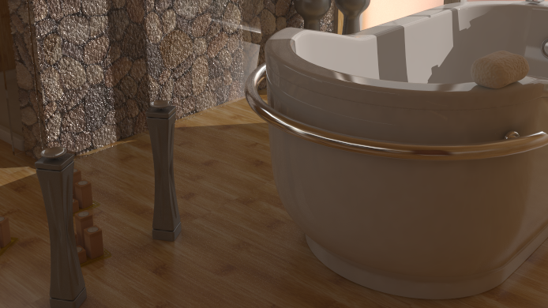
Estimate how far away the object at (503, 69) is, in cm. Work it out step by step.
Edge pixels: (473, 81), (525, 59)
True size: about 14.3 cm
Apparent size = sqrt((525 - 473)^2 + (81 - 59)^2) = 56 px
Focal length: about 700 px
Distance = focal length * true size / apparent size = 700 * 14.3 / 56 = 178.8 cm
